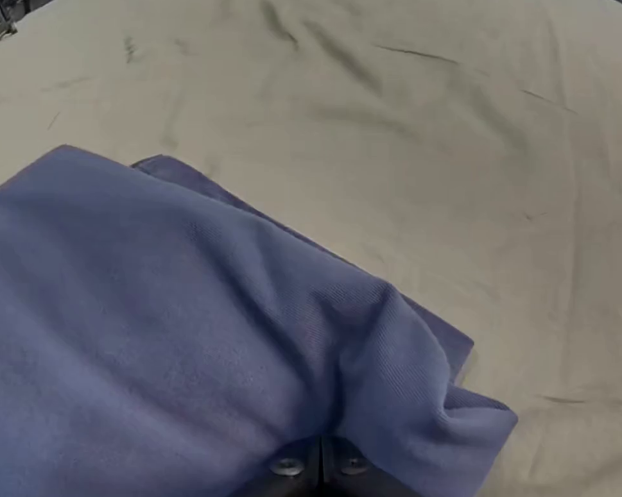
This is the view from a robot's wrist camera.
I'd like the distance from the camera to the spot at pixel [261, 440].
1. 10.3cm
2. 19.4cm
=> 1.
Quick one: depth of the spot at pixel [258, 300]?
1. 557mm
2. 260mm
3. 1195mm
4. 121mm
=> 4.
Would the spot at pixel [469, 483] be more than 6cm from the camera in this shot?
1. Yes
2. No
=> 1.
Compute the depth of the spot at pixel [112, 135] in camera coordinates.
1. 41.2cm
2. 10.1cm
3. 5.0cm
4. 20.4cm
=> 4.
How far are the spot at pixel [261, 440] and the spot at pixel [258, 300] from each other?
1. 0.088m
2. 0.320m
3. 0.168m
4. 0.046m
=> 4.
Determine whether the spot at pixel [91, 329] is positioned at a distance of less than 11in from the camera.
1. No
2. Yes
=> 2.
